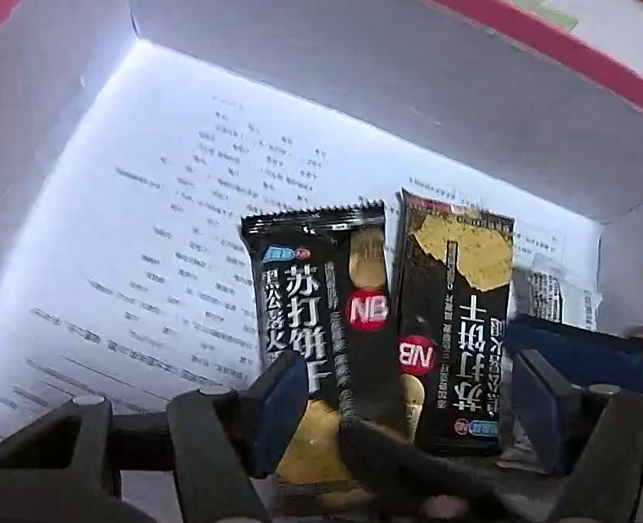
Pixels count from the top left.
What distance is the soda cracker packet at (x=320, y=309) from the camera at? Approximately 0.240 m.
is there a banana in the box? No, none in view
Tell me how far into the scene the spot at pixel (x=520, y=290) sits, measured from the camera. Approximately 0.266 m.
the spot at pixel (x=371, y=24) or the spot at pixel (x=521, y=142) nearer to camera The spot at pixel (x=371, y=24).
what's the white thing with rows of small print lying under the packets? It's a printed sheet of paper.
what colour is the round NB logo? Red with white letters
